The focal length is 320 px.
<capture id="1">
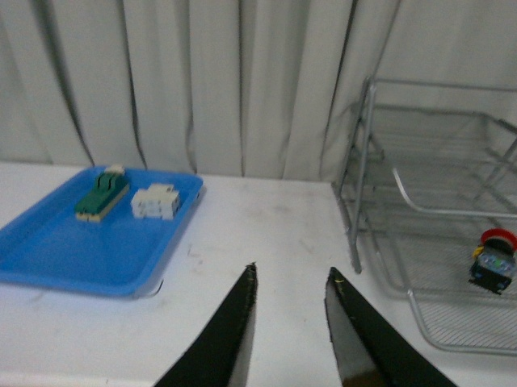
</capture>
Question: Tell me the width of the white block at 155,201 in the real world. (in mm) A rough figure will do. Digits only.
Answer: 82

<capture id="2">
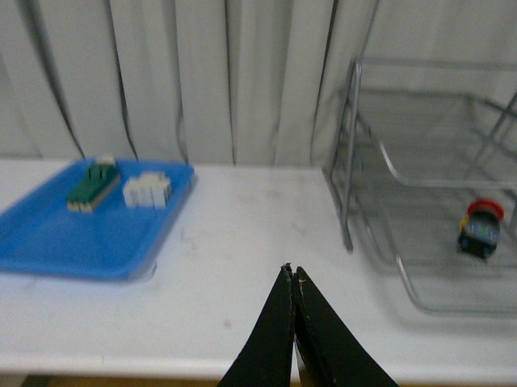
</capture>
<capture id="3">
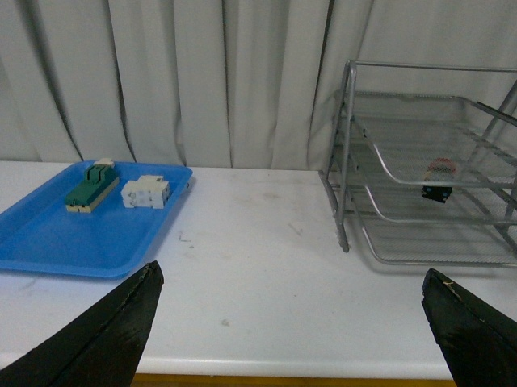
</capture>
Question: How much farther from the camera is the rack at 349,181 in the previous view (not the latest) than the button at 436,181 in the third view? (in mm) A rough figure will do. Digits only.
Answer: 139

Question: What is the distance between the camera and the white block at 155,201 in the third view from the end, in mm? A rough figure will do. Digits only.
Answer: 553

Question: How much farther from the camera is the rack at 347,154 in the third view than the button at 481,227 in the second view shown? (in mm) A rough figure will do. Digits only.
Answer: 151

